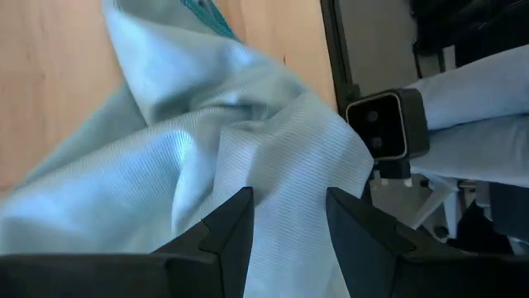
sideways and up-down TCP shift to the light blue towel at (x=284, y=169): left: 2 mm, up: 8 mm
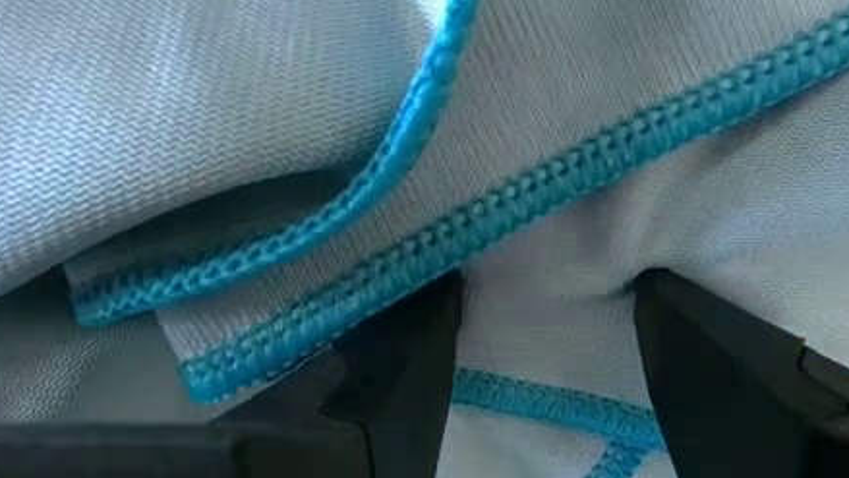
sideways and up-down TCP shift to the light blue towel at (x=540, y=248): left: 3 mm, up: 15 mm
